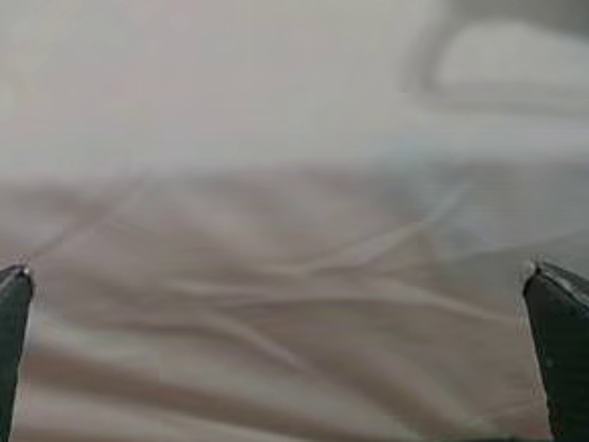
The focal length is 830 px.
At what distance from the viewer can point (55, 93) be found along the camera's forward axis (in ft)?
0.963

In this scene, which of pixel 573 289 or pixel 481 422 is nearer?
pixel 573 289

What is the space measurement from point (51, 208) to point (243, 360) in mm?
97

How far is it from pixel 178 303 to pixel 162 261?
0.019m

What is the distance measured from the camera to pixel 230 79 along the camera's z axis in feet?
1.026

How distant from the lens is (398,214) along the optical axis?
0.302 metres

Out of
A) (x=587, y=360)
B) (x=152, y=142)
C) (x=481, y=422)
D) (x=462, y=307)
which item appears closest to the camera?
(x=587, y=360)

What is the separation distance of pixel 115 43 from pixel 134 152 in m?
0.069

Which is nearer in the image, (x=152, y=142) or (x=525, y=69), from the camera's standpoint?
(x=152, y=142)

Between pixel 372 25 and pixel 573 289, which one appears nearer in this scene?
pixel 573 289

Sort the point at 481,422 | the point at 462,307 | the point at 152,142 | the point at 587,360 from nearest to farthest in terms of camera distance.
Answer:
1. the point at 587,360
2. the point at 152,142
3. the point at 462,307
4. the point at 481,422

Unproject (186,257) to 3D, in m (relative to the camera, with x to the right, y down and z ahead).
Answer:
(-0.037, 0.013, 0.282)

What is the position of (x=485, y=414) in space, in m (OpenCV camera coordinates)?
(0.083, 0.085, 0.377)

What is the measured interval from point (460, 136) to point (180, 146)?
104 millimetres

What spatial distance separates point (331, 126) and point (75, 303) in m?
0.112

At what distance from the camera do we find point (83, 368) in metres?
0.293

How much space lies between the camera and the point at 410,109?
0.313 m

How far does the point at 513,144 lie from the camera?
1.030 ft

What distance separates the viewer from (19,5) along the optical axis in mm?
337

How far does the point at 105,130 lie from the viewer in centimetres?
28.3

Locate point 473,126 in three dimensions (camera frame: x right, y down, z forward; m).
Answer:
(0.066, -0.036, 0.315)

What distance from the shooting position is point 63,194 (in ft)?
0.870

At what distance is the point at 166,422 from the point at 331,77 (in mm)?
151
